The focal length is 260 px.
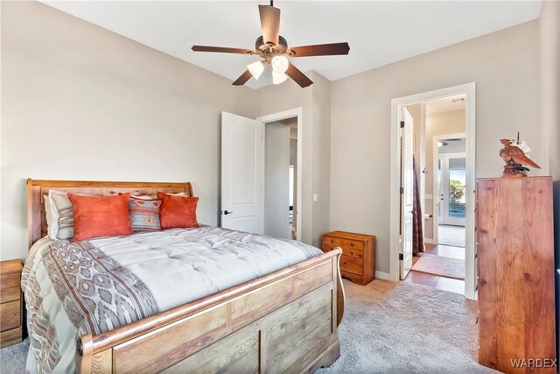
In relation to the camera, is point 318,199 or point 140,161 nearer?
point 140,161

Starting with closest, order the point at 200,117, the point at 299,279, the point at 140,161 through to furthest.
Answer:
the point at 299,279, the point at 140,161, the point at 200,117

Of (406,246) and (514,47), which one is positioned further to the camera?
(406,246)

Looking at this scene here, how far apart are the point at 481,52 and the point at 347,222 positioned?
2.53 metres

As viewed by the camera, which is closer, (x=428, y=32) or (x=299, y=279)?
(x=299, y=279)

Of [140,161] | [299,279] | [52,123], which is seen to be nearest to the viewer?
[299,279]

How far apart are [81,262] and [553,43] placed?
3488mm

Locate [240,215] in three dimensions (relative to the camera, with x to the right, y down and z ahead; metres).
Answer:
(-0.59, 0.41, 3.87)

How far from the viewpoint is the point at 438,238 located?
624 centimetres

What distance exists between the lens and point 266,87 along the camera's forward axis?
14.1ft

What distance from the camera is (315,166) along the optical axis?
3742mm

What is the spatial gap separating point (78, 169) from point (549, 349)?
4.03 metres

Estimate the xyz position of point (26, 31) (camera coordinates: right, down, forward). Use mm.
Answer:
(-2290, -1408, 2371)

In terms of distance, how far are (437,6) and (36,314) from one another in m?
3.77

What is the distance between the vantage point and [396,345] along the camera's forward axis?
2062 mm

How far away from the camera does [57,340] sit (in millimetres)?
990

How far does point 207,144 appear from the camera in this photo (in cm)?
379

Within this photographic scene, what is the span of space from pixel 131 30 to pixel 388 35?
280 cm

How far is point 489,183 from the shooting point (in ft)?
6.06

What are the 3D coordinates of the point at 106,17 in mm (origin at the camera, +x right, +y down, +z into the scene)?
(-1760, -1711, 2658)

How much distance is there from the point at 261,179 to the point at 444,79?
2.75m

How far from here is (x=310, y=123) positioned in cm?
367

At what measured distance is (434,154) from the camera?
20.7 ft
